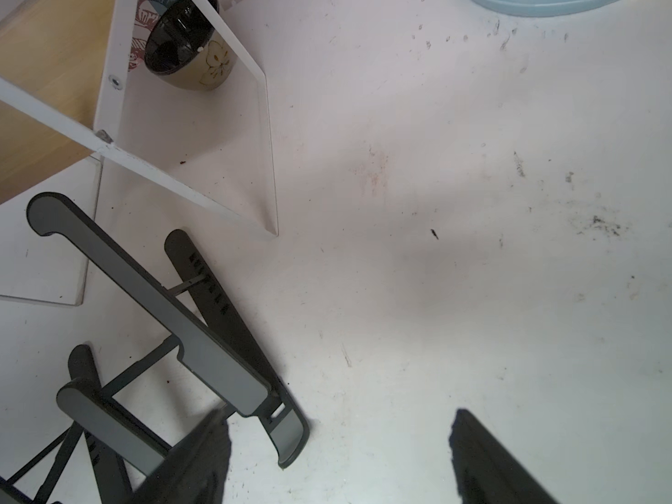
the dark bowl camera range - 401 millimeters
